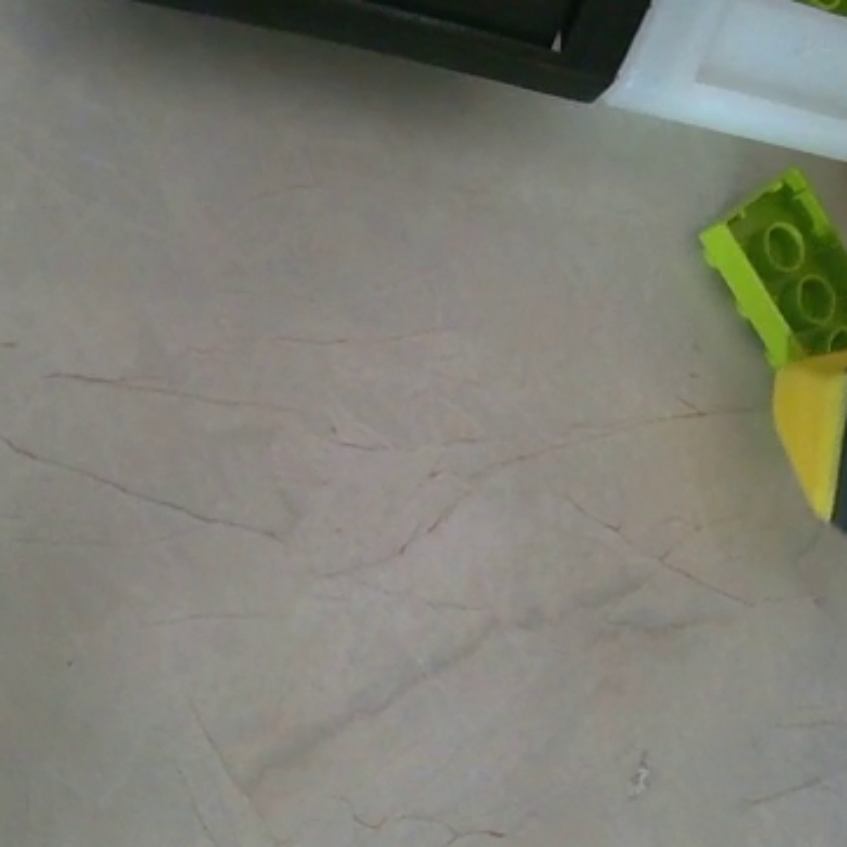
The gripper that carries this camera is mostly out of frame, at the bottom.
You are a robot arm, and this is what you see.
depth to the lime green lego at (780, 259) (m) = 0.238
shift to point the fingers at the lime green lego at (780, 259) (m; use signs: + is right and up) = (0.100, 0.021)
